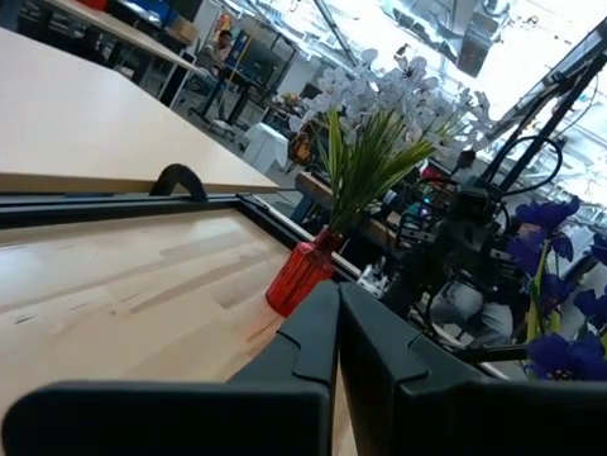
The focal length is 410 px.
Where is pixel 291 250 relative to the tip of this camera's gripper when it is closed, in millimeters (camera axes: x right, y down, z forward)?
(-33, 23, 682)

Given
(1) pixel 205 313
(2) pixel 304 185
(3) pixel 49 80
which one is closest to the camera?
(1) pixel 205 313

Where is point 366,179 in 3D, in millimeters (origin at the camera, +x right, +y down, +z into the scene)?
(74, -57, 484)

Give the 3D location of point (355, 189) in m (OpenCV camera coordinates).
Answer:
(0.062, -0.046, 0.490)

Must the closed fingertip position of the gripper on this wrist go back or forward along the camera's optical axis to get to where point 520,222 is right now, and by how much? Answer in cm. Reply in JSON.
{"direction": "forward", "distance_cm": 12.7}

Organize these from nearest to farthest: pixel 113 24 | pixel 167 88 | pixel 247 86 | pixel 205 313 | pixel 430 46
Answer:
1. pixel 205 313
2. pixel 113 24
3. pixel 167 88
4. pixel 430 46
5. pixel 247 86

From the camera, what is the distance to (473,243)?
21.52 inches

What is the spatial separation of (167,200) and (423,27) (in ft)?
16.946

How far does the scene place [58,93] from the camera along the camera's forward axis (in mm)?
827

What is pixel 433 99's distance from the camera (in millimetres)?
433

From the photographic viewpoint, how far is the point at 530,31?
399.8 cm

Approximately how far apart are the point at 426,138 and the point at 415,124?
0.072 ft

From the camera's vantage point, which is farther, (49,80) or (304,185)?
(304,185)

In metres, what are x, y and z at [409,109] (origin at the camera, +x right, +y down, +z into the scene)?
(0.112, -0.125, 0.435)

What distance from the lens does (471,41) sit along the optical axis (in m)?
4.559

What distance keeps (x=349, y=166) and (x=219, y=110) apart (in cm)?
538.2

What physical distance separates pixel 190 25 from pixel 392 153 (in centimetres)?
513.8

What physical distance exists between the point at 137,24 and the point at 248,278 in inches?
160.16

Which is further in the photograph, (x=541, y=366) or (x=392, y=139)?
(x=392, y=139)

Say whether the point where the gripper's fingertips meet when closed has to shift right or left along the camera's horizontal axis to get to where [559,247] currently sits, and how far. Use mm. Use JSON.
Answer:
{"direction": "right", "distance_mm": 135}

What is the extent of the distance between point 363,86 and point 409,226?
0.246 meters

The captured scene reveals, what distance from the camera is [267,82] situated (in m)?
5.459

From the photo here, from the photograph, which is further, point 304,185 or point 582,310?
point 304,185

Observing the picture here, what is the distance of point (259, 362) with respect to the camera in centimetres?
6.3

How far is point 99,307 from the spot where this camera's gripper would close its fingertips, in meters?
0.322

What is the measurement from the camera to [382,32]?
5.158m

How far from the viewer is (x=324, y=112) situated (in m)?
0.452
